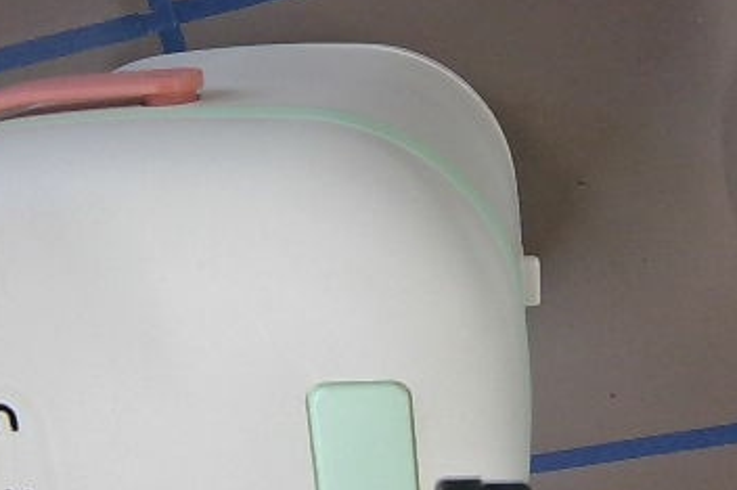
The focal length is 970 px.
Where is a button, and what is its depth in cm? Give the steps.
Pixel: (361, 430)
Opposite edges: (314, 465), (415, 457)
Span in the image = sqrt((415 - 314)^2 + (465 - 457)^2) = 101 px
Physical span: about 2.5 cm
Distance = focal length * physical span / span in the image = 970 * 2.5 / 101 = 24.0 cm
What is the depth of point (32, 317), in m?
0.236
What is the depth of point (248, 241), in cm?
22.6
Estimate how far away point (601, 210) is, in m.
0.406
